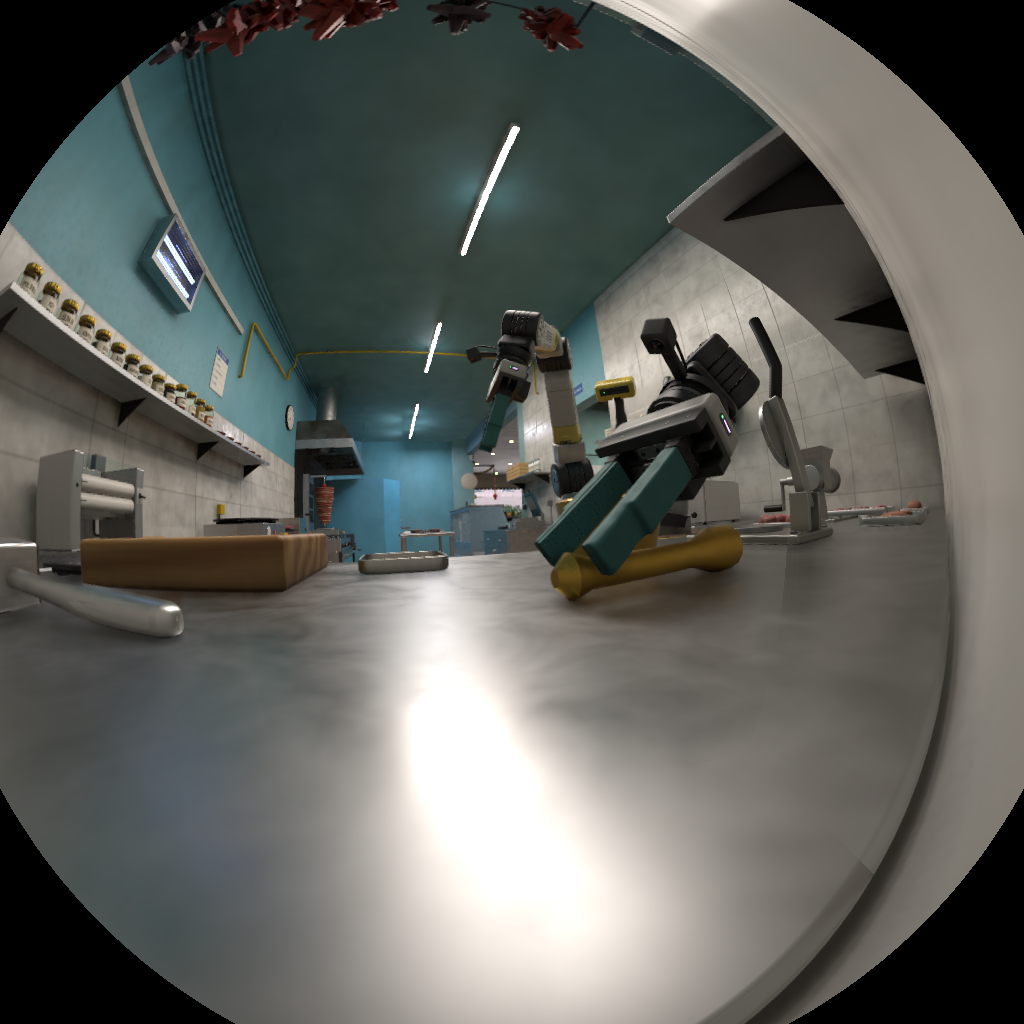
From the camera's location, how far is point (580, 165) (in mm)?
1369

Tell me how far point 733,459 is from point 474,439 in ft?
20.845

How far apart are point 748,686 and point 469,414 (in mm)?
6791

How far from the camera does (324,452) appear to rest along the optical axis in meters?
4.622

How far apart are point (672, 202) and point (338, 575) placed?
2851 mm

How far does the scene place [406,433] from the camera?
7500 millimetres

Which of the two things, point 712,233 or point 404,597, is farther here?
point 712,233

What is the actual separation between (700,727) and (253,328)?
132.44 inches

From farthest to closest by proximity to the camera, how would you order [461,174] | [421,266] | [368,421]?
[368,421], [421,266], [461,174]

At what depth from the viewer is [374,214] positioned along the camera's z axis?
1.667m

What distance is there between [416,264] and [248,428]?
1.982 metres

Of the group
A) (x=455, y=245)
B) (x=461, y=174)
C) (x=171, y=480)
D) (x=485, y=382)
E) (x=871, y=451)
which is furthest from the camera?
(x=485, y=382)

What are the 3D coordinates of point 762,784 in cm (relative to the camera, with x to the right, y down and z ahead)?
(4.6, 5.0, 3.8)

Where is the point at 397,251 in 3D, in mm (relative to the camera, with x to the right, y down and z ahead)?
(-893, -2032, 2109)

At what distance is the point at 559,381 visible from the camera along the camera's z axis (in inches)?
38.25

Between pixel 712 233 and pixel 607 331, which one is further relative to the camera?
pixel 607 331

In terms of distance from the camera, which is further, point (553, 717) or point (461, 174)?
point (461, 174)

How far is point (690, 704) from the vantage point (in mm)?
75

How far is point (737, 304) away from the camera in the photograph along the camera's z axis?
5.064 ft

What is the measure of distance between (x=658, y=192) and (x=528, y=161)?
898 mm

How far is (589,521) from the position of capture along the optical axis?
0.842 ft

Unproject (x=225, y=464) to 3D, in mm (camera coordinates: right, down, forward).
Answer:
(-2099, -348, 1955)

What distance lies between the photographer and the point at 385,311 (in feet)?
9.604
